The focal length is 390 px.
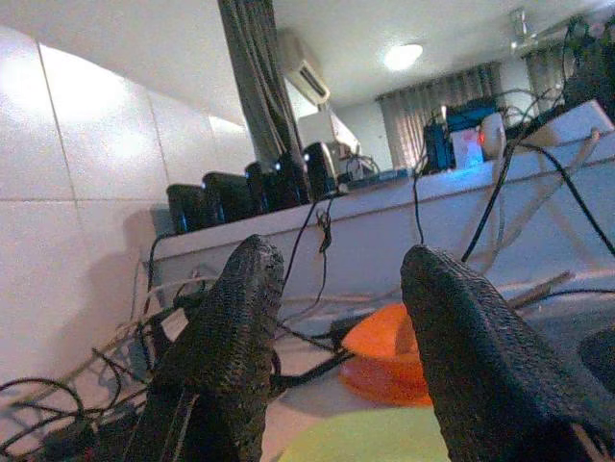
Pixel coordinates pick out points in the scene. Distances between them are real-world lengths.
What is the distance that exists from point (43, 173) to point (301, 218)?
1.342 ft

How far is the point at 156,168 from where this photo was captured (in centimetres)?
85.4

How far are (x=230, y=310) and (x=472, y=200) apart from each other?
0.588 m

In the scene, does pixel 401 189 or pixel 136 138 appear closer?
pixel 401 189

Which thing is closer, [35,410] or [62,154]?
[35,410]

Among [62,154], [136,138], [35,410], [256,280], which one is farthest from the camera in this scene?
[136,138]

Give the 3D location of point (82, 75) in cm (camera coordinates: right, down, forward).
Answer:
(-42.5, -28.9, 70.9)

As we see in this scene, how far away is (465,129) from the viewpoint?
25.54 inches

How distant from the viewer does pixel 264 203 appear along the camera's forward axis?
75.5cm

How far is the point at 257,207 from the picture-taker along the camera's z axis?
29.92 inches

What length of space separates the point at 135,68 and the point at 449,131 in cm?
69.2

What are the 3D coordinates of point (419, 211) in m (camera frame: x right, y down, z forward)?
(0.172, -0.032, 0.616)

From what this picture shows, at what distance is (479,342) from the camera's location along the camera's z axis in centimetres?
6.4

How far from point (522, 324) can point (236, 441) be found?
52mm

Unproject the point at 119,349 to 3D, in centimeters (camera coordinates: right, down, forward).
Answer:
(-32.9, 20.3, 66.0)

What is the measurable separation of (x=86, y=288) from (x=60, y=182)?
0.576 ft

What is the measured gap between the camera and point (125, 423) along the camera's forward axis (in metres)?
0.432

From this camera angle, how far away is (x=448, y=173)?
0.593 meters

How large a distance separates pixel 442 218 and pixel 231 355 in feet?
1.929

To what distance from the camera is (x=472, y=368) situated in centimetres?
6.4

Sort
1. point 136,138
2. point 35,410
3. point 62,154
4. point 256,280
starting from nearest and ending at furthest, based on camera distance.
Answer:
1. point 256,280
2. point 35,410
3. point 62,154
4. point 136,138

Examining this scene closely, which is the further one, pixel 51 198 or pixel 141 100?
pixel 141 100

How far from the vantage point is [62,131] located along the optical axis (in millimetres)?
641
